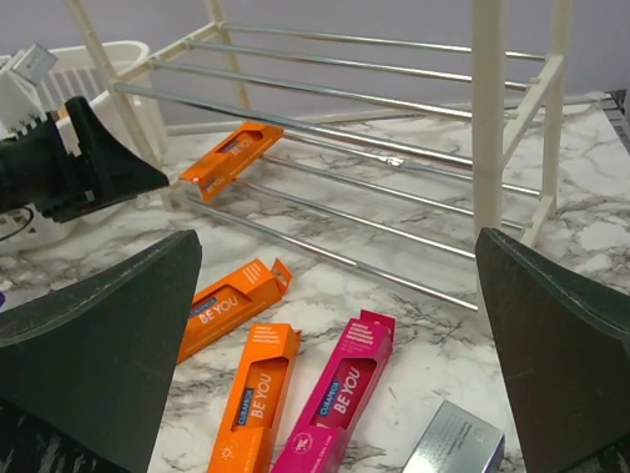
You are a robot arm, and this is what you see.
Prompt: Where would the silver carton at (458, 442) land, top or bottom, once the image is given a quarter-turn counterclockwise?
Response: top

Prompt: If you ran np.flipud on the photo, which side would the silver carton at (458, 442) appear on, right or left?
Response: right

